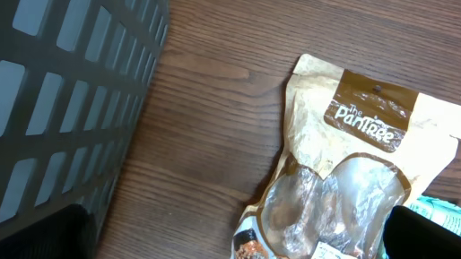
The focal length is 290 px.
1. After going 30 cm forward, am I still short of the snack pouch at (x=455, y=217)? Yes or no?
no
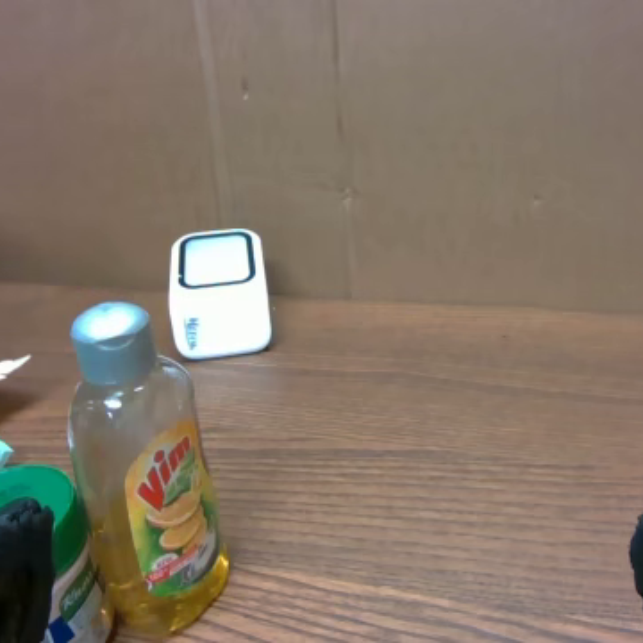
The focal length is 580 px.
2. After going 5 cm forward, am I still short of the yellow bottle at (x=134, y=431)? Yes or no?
yes
